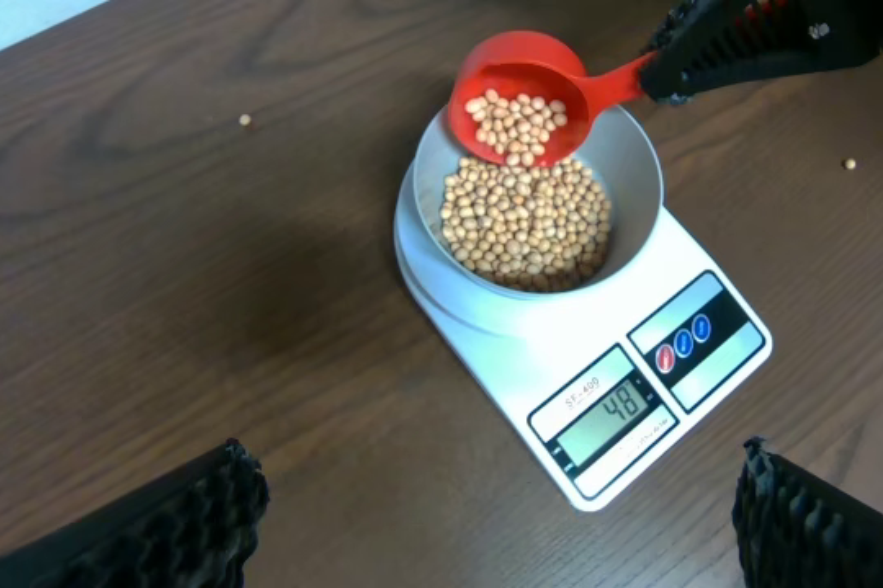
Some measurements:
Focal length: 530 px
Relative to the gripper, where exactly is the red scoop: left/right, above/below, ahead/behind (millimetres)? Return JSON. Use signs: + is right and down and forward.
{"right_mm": 8, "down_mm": -62, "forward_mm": 179}
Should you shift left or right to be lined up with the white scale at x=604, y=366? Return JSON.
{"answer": "right"}
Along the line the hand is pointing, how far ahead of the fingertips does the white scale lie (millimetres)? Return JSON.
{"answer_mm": 173}
